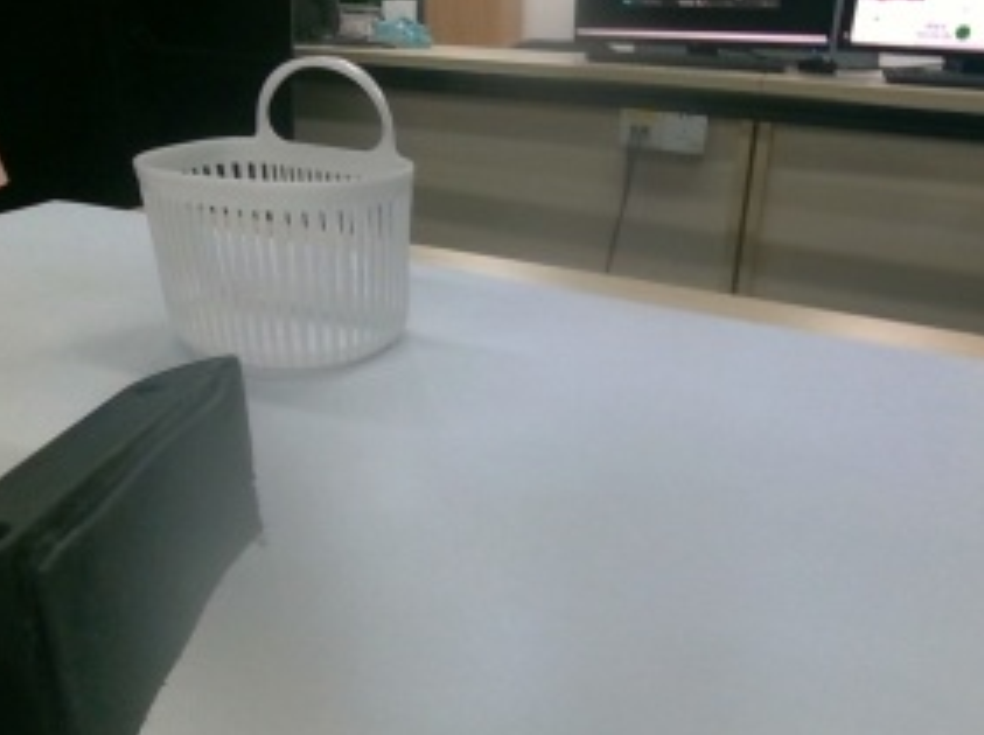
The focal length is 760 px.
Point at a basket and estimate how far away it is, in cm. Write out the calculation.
Location: (281, 215)
Opposite edges: (156, 248), (413, 190)
Size in pixels = √((413 − 156)² + (248 − 190)²) = 263 px
Physical size ≈ 12.5 cm
Depth = focal length × physical size ÷ size in pixels = 760 × 12.5 ÷ 263 = 36.1 cm
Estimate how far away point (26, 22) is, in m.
1.08
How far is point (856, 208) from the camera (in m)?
1.47
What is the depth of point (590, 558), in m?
0.25
